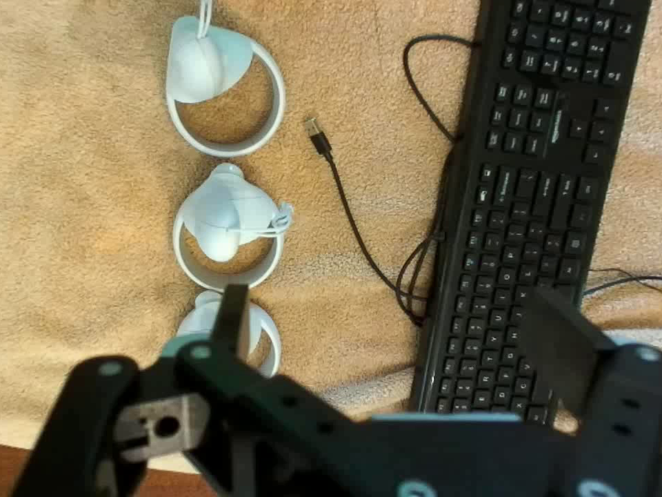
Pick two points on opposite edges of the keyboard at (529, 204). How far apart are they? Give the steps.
Physical size ≈ 13.9 cm
Edges: (446, 188), (600, 218)
Size in pixels = √((600 − 446)² + (218 − 188)²) = 157 px
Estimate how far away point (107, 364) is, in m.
0.106
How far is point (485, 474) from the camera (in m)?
0.082
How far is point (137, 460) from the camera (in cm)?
11.2
